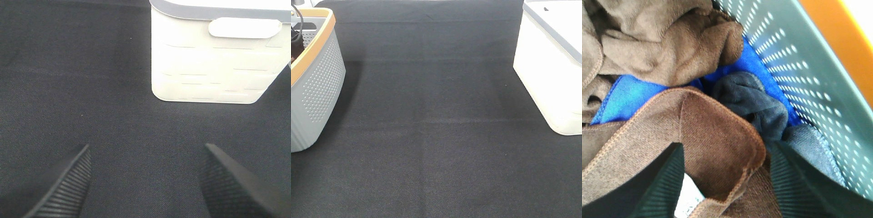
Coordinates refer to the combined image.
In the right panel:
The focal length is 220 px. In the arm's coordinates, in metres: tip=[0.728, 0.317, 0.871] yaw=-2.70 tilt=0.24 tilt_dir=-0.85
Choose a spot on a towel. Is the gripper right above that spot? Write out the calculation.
Towel: at (709, 129)
Where the gripper would land: (729, 136)
Gap right in the picture: about -0.015 m
Gap up in the picture: about 0.003 m
Picture right, in the arm's axes = (cos(yaw), sin(yaw)) = (cos(-2.70), sin(-2.70)) = (-0.904, -0.427)
Picture up, in the arm's axes = (-sin(yaw), cos(yaw)) = (0.427, -0.904)
Move = gap right * picture right + gap up * picture up = -0.015 * (-0.904, -0.427) + 0.003 * (0.427, -0.904) = (0.015, 0.004) m
Goal = tip + move = (0.728, 0.317) + (0.015, 0.004) = (0.743, 0.321) m
Distance to move = sqrt(0.015^2 + 0.004^2) = 0.016 m
Lined up (within 0.02 m)? 0.016 < 0.02, so yes
